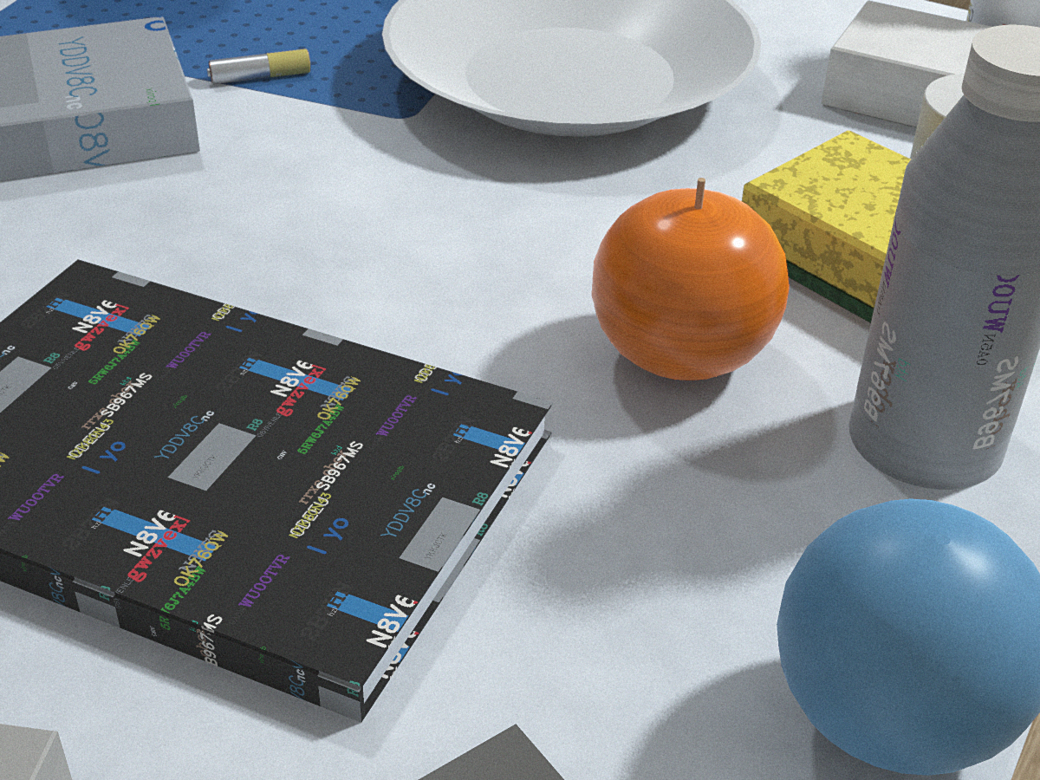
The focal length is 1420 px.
So how far away from us is the plate near 574,58 in this picture?
Options: 0.653 meters | 0.449 meters
Answer: 0.653 meters
Who is nearer to the camera, the battery near 258,66 or the ball near 913,636?
Options: the battery | the ball
Answer: the ball
how far away is the bottle near 960,282 from the camera in this shot
Options: 0.394 meters | 0.226 meters
Answer: 0.394 meters
Compute the depth of point 220,720 in camera coordinates.
Options: 0.368 meters | 0.261 meters
Answer: 0.368 meters
